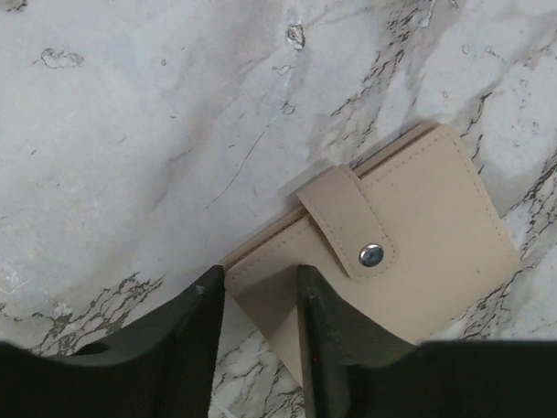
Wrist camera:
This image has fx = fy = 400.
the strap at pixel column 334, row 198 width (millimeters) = 21
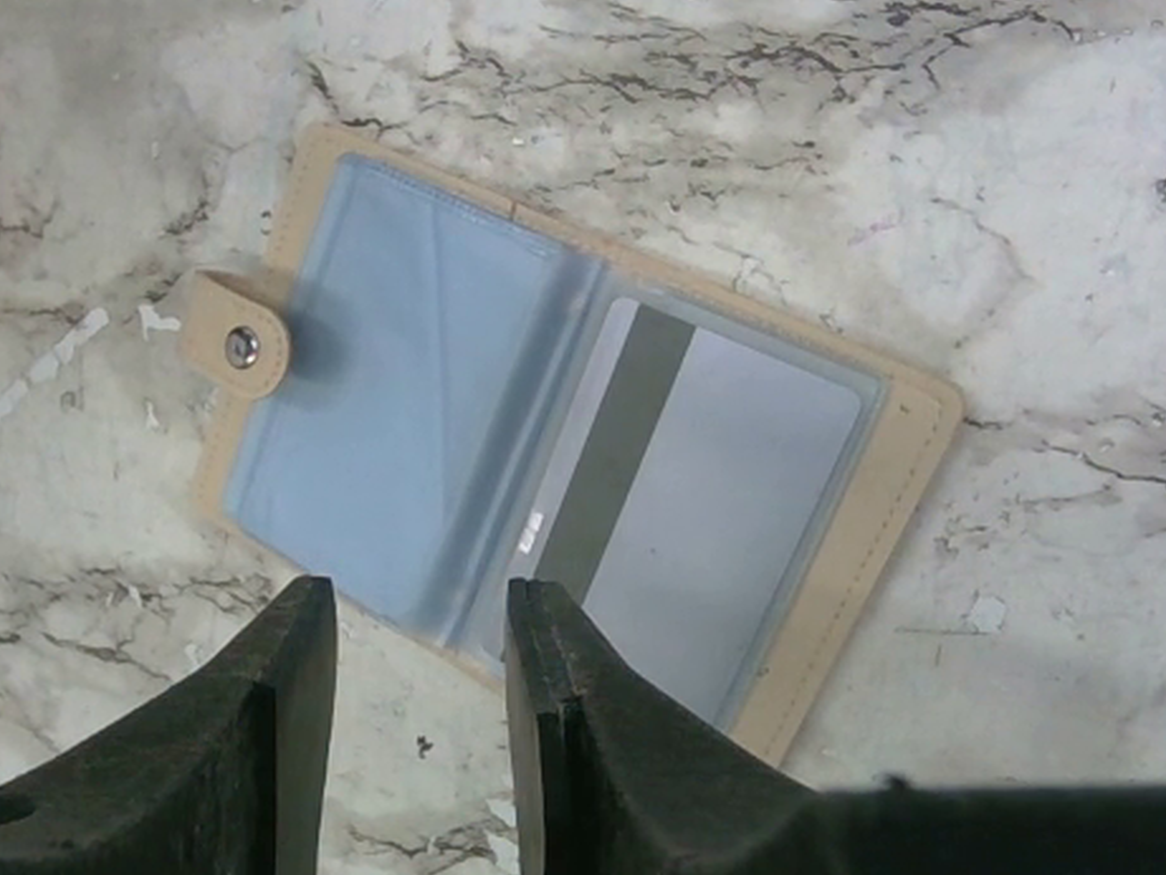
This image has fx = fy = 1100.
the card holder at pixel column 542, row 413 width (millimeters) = 100
